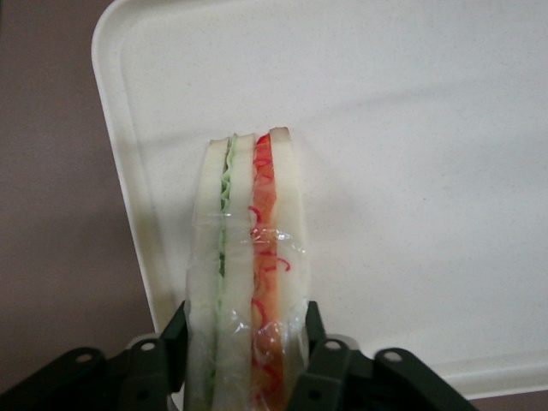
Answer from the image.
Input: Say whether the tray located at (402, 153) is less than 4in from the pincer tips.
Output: Nope.
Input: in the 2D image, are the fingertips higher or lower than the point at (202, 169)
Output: The fingertips are lower in the 2D image.
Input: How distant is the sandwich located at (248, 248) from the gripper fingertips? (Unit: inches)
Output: Something like 1.6in.
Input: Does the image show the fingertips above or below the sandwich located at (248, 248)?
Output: The fingertips appear below the sandwich located at (248, 248) in the image.
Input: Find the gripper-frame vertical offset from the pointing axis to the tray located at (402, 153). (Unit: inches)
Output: It's 3.1in up.
